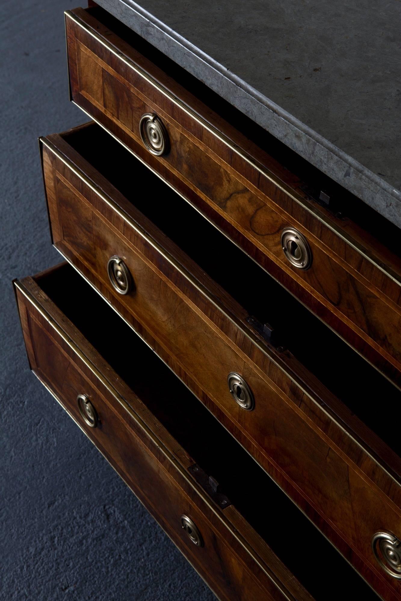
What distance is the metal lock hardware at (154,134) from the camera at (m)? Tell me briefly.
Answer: Roughly 1.44 meters.
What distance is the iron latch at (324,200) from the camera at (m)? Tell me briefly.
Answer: Roughly 1.27 meters.
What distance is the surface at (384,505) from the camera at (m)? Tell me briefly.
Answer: Roughly 1.26 meters.
